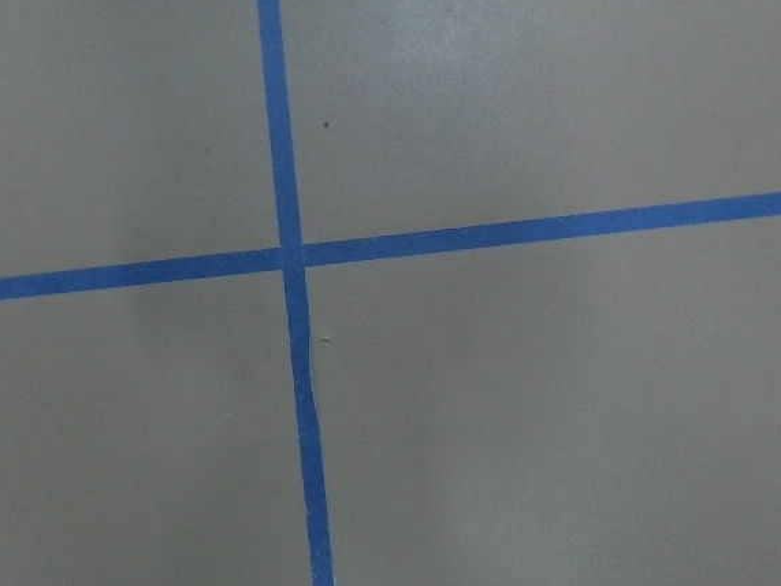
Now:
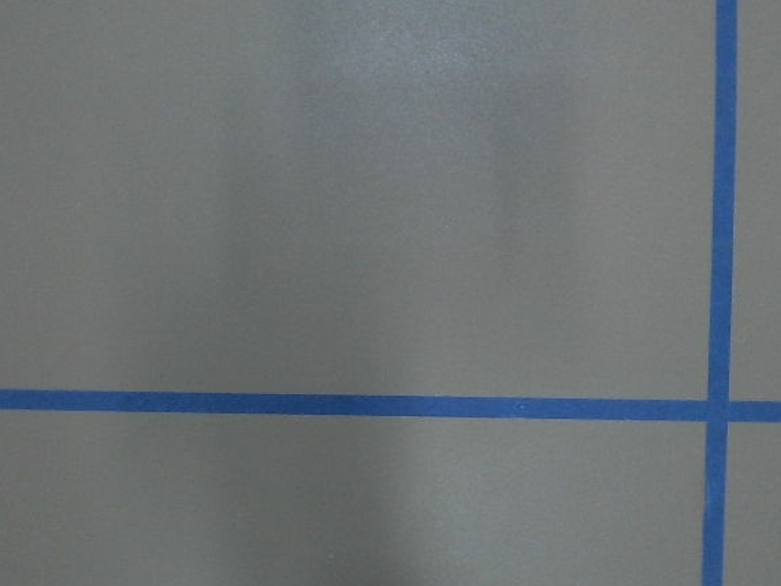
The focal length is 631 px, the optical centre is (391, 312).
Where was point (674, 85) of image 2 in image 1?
out of view
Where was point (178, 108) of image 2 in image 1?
out of view
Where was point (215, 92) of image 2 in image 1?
out of view
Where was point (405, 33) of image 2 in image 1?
out of view
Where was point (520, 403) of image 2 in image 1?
out of view
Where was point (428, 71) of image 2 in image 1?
out of view
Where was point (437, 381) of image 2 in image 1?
out of view
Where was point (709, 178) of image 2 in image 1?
out of view
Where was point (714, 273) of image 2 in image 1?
out of view
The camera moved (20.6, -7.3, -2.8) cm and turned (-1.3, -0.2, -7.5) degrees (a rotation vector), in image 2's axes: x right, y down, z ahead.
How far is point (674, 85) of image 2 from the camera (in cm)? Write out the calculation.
Same point in image 1: out of view, so can't triangulate
Estimated depth ~ 30.2 cm
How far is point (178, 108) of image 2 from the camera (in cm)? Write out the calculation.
Same point in image 1: out of view, so can't triangulate
Estimated depth ~ 31.1 cm
